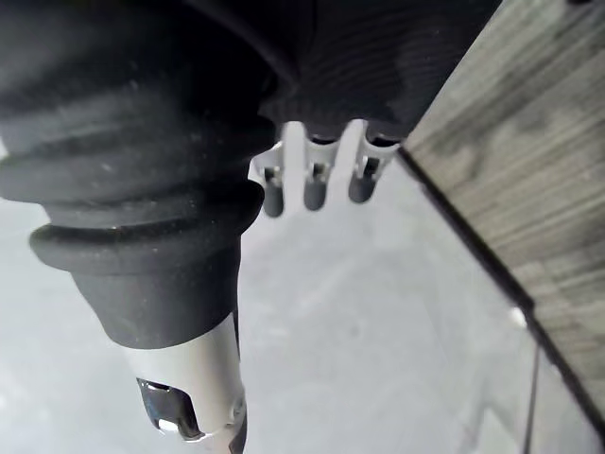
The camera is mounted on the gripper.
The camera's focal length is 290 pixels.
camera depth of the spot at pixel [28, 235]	23.9 cm
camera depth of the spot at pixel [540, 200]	48.7 cm
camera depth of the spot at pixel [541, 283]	53.8 cm
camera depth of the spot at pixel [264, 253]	35.7 cm
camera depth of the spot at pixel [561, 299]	52.7 cm
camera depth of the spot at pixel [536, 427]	47.1 cm
